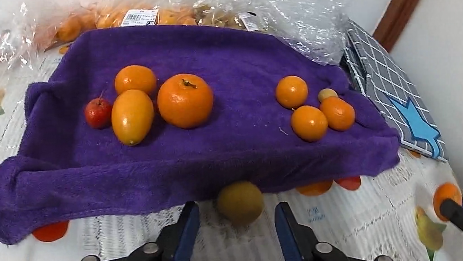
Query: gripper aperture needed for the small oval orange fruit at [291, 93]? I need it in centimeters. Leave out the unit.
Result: 3.3
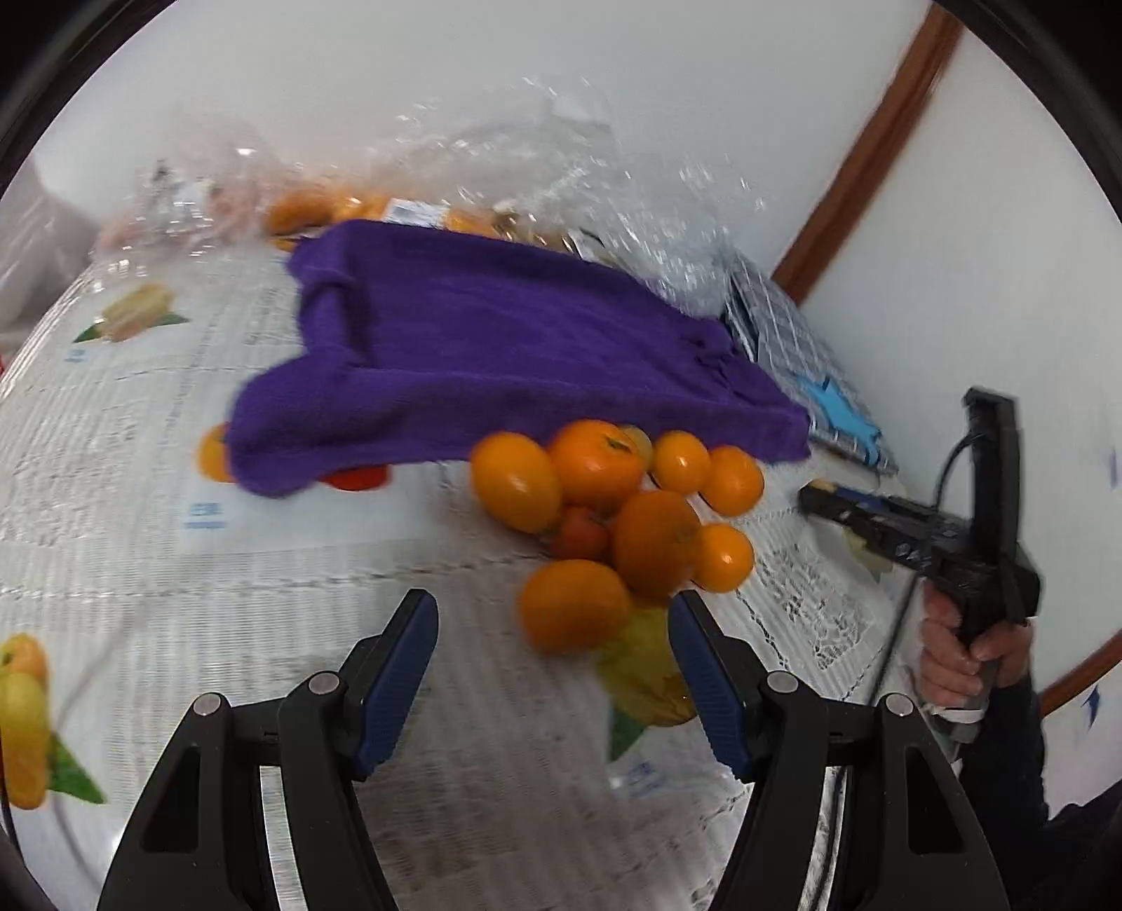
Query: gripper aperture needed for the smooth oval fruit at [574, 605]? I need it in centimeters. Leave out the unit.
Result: 3.6
